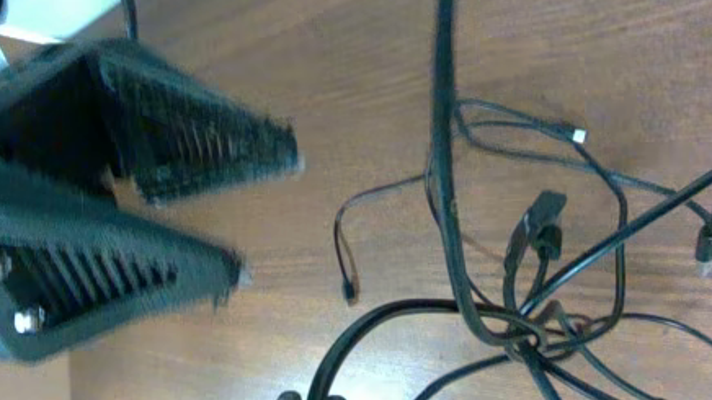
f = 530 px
Q1. At what distance from the camera does the surface at <102, 36> appear?
A1. Maybe 32.8 inches.

Q2. From the camera's point of view, which is nearer: the surface at <557, 299> or the surface at <31, 309>?
A2. The surface at <31, 309>, by the look of it.

Q3. Now determine: the surface at <268, 311> or the surface at <25, 255>, which is farther from the camera?
A3. The surface at <268, 311>, I'd say.

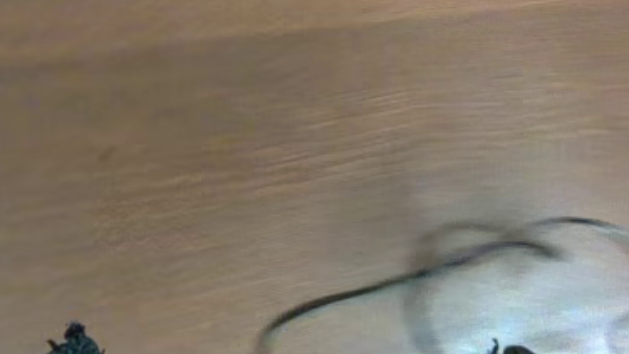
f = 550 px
Q4. At what distance from the camera does the surface at <537, 316> appear?
A4. Maybe 16.3 inches.

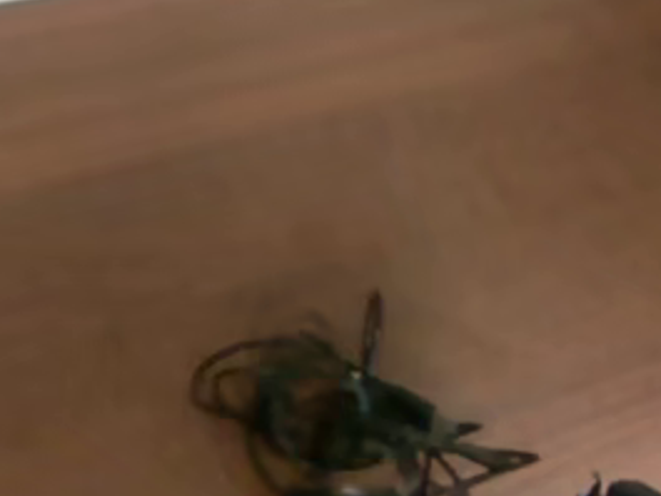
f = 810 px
Q5. At what distance from the camera does the surface at <68, 46> appear?
A5. Maybe 21.1 inches.

